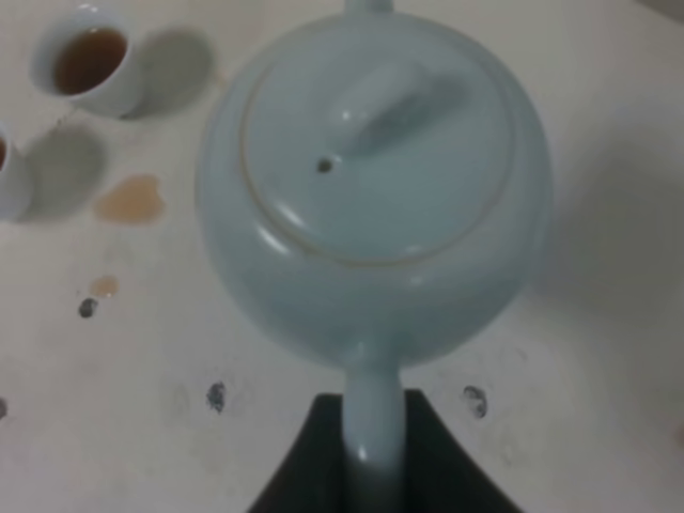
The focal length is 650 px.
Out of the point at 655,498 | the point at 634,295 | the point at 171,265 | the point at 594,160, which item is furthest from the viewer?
the point at 171,265

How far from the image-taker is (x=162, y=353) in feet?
0.961

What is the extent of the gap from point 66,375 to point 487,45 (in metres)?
0.250

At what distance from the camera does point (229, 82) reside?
0.340 meters

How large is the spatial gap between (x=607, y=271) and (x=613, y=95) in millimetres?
83

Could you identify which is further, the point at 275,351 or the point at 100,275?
the point at 100,275

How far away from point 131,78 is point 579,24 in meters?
0.215

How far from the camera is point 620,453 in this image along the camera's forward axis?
0.787 ft

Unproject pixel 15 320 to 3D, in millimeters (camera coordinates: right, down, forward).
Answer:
(-158, 30, 316)

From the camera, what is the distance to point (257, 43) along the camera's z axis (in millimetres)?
345

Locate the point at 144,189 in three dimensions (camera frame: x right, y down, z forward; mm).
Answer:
(-100, -34, 327)

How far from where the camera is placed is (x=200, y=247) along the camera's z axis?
30.8 cm

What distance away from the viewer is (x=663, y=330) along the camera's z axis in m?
0.252

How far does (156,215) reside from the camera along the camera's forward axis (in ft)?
1.050

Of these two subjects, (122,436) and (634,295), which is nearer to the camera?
(634,295)

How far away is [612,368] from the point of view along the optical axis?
251 millimetres

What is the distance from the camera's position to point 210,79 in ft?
1.125

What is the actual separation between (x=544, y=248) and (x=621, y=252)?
0.030 m

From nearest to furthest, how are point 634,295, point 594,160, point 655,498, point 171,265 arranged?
point 655,498
point 634,295
point 594,160
point 171,265

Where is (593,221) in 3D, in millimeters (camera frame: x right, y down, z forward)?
(104, -15, 273)

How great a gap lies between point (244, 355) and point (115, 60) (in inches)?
6.35

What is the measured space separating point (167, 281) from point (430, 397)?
0.133 meters

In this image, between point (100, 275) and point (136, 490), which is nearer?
point (136, 490)
